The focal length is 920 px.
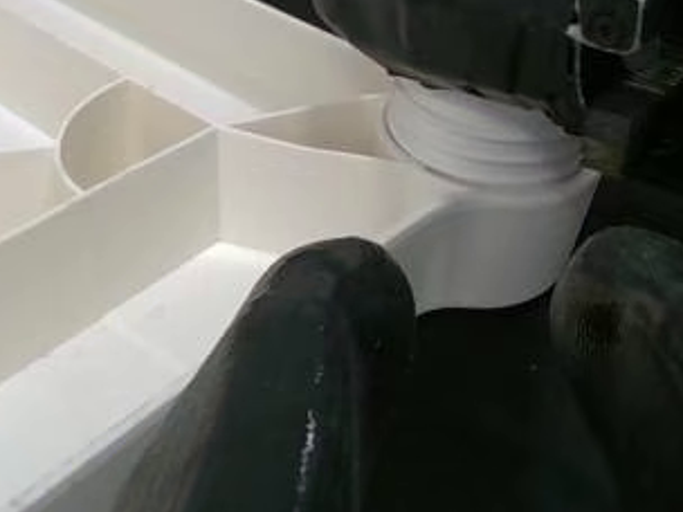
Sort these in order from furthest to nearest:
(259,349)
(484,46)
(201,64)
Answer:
(201,64) → (484,46) → (259,349)

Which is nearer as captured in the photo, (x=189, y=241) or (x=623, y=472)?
(x=623, y=472)

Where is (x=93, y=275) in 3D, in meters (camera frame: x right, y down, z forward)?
(-0.049, 0.004, 0.186)

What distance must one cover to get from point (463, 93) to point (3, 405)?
0.343ft

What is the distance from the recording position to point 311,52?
0.732 feet

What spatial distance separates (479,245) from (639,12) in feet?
0.231

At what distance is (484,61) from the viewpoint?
165 mm

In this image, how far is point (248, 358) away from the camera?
7.1 centimetres

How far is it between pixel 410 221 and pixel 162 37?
114 millimetres

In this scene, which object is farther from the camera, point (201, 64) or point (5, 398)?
point (201, 64)

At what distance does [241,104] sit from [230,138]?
1.69 inches

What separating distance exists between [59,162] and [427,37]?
0.292ft

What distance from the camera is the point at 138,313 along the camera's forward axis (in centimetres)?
19.0

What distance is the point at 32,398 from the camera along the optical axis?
0.563 ft

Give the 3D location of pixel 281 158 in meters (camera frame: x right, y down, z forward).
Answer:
(-0.013, -0.022, 0.202)

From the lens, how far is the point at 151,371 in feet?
0.578

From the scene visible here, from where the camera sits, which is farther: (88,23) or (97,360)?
(88,23)

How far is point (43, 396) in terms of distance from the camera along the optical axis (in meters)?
0.172

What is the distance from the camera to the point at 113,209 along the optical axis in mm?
185

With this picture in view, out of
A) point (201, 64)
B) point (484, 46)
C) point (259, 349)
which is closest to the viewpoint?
point (259, 349)

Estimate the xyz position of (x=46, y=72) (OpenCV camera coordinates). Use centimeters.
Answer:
(-7.6, -4.7, 23.7)

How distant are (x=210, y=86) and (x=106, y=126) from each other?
0.040 meters

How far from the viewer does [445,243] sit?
7.54 inches
